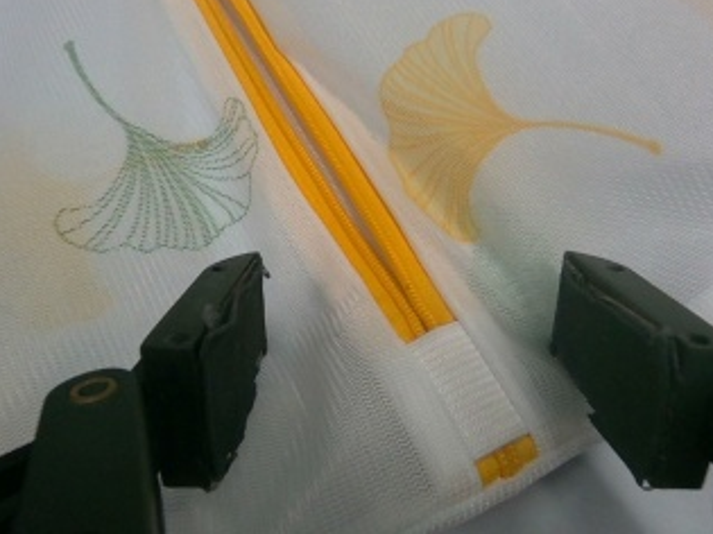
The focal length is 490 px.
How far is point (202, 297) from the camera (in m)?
0.076
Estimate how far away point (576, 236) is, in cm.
10.0
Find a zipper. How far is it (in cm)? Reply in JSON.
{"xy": [338, 188], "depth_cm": 11.8}
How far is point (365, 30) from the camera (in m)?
0.144
